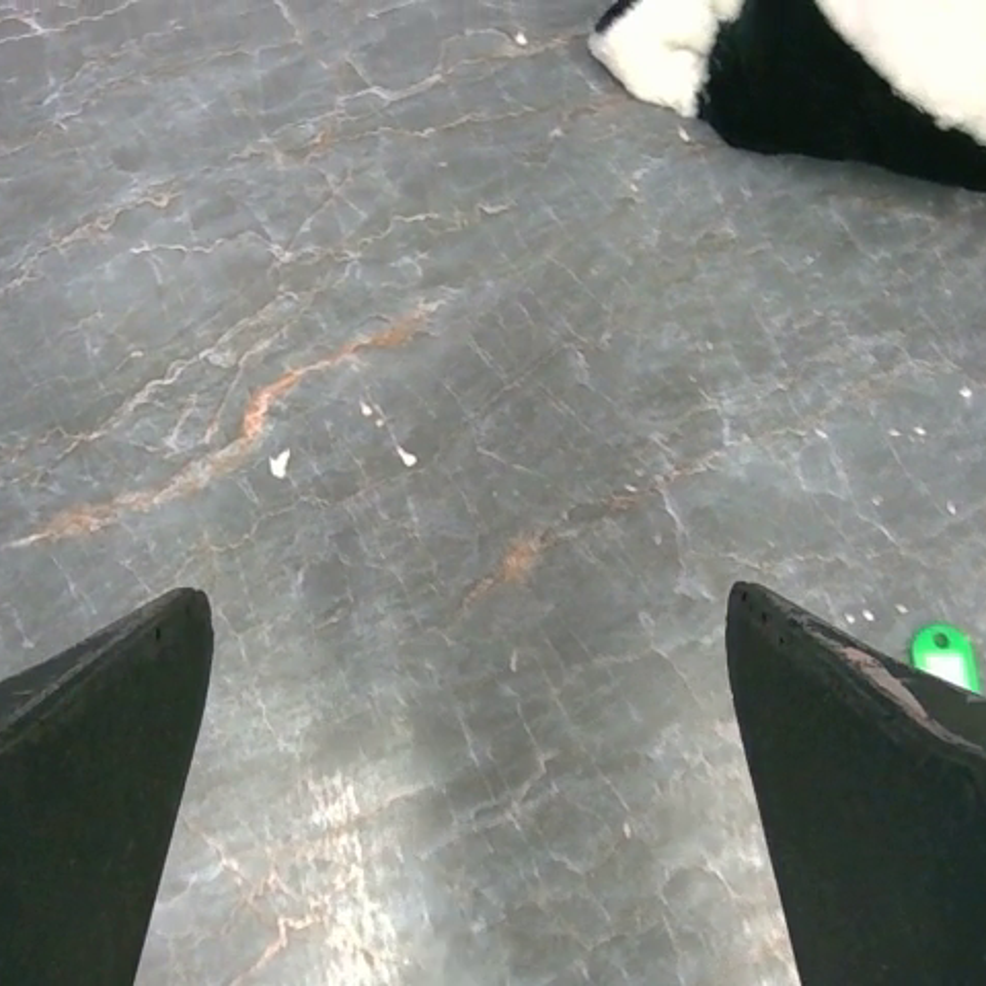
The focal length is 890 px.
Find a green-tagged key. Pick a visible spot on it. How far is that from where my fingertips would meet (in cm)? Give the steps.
Where the fingertips would meet: at (464, 607), depth ≈ 14.9 cm
Green-tagged key: at (943, 635), depth ≈ 33.2 cm
Ahead = object depth − fingertip depth = 33.2 − 14.9 = 18.3 cm
Right of the fingertips ≈ 17.8 cm
Down from the fingertips ≈ 3.4 cm
Straight-line distance = √(ahead² + right² + down²) = √(18.3² + 17.8² + 3.4²) = 25.8 cm
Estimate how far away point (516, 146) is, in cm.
36.0
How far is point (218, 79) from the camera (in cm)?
35.8
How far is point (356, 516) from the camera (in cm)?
32.9
